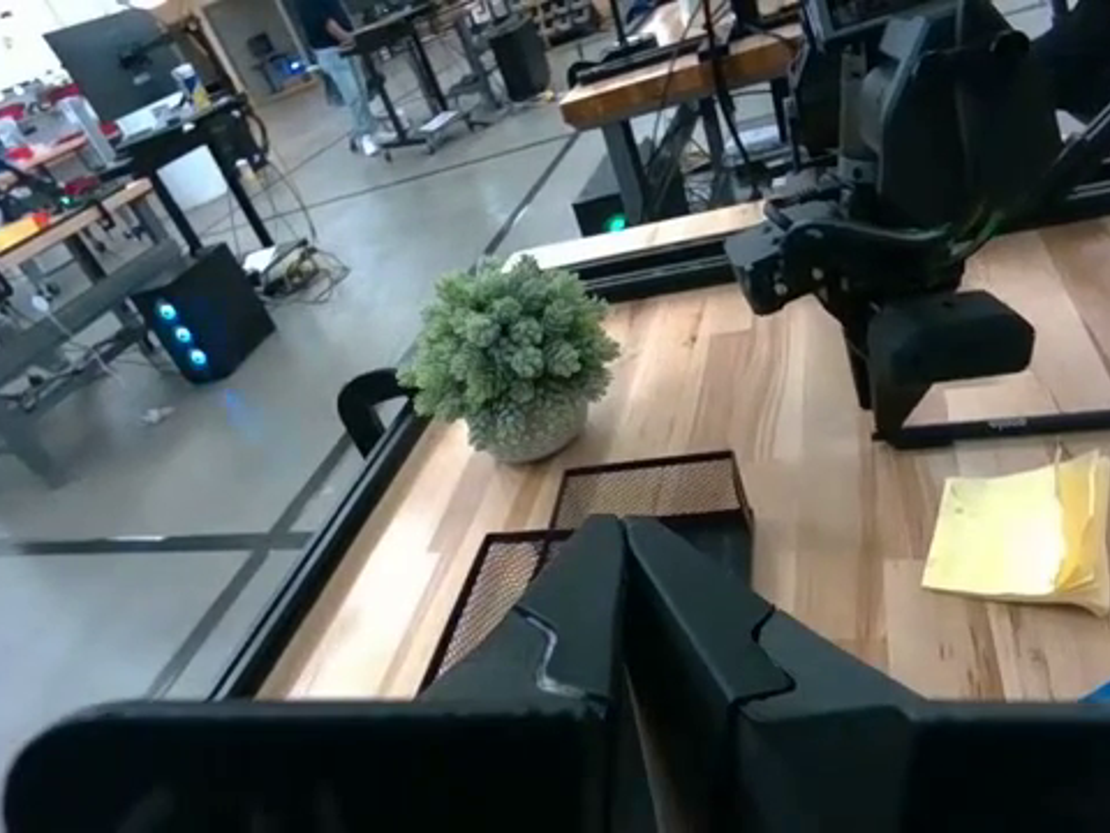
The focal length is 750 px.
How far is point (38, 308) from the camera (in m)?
3.334
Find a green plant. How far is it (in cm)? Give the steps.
Location: (516, 348)
Opposite edges: (425, 321), (604, 390)
Span in the image = sqrt((604 - 425)**2 + (390 - 321)**2) = 192 px
Real span ~ 13.0 cm
Depth = focal length * real span / span in the image = 750 * 13.0 / 192 = 50.8 cm
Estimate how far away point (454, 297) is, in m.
0.502
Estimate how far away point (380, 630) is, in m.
0.461
